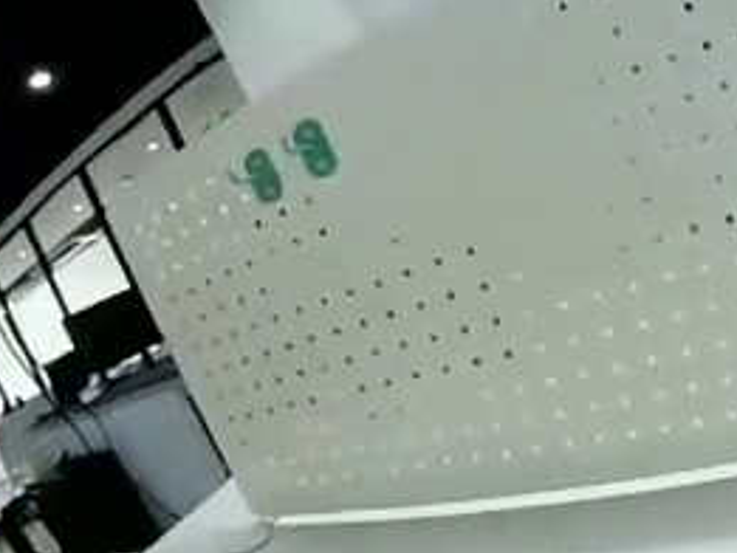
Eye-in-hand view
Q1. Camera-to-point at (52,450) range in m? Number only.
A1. 2.58

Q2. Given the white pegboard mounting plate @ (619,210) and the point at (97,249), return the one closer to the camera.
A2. white pegboard mounting plate @ (619,210)

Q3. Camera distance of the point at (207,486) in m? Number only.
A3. 2.22

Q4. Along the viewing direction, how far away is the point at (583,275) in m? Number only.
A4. 0.38

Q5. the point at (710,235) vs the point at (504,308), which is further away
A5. point at (504,308)

